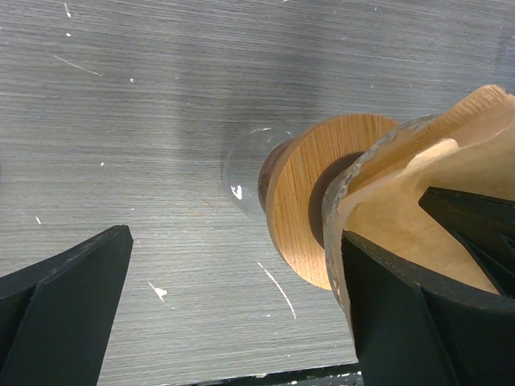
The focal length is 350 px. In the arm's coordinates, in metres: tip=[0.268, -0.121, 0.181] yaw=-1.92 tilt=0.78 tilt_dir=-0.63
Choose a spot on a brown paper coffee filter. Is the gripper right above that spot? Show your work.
Brown paper coffee filter: pixel (492, 150)
Where the gripper would land: (182, 191)
Error right in the image ≈ 0.097 m
Error up in the image ≈ 0.037 m
Image right, in the arm's axes = (cos(yaw), sin(yaw)) = (cos(-1.92), sin(-1.92)) = (-0.342, -0.940)
Image up, in the arm's axes = (-sin(yaw), cos(yaw)) = (0.940, -0.342)
Move = error right × image right + error up × image up = 0.097 × (-0.342, -0.940) + 0.037 × (0.940, -0.342) = (0.002, -0.104) m
Goal = tip + move = (0.268, -0.121) + (0.002, -0.104) = (0.270, -0.225) m
Distance to move = √(0.002² + (-0.104)²) = 0.104 m
Lined up (within 0.02 m)? 0.104 ≥ 0.02, so no
